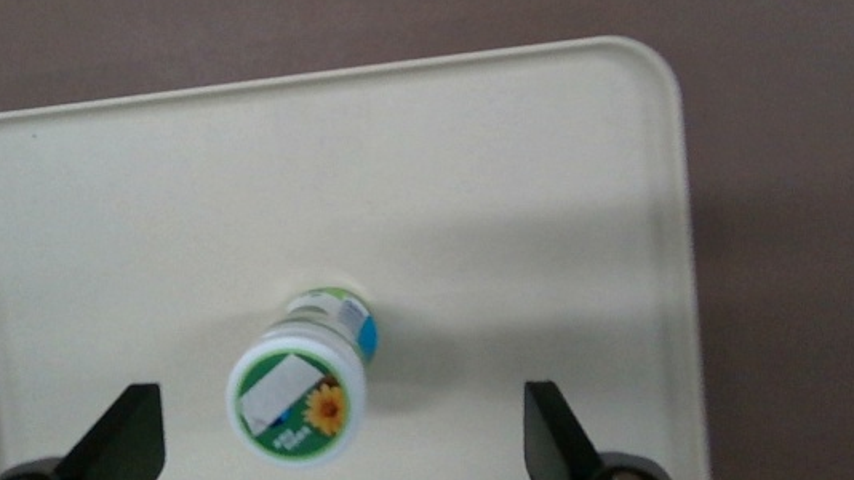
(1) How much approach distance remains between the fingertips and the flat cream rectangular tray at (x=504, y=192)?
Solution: 0.163m.
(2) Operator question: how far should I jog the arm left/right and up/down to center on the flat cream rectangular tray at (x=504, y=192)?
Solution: 0.070m to the right and 0.024m up.
